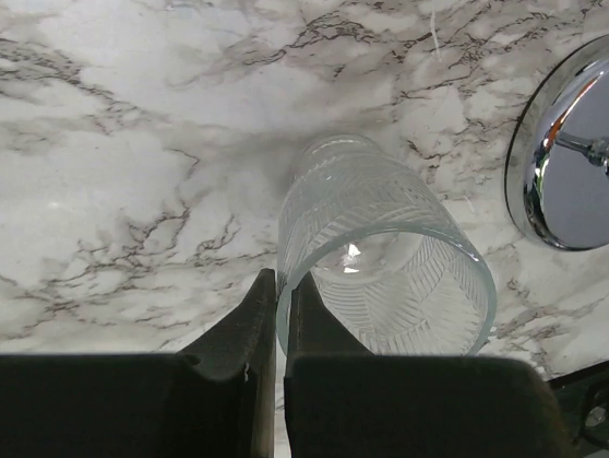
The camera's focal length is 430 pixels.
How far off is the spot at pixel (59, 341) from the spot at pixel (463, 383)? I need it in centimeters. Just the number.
24.6
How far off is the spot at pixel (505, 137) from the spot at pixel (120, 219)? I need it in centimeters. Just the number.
23.0
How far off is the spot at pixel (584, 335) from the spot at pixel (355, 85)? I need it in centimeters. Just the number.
33.0
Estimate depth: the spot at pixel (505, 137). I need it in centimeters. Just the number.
26.5
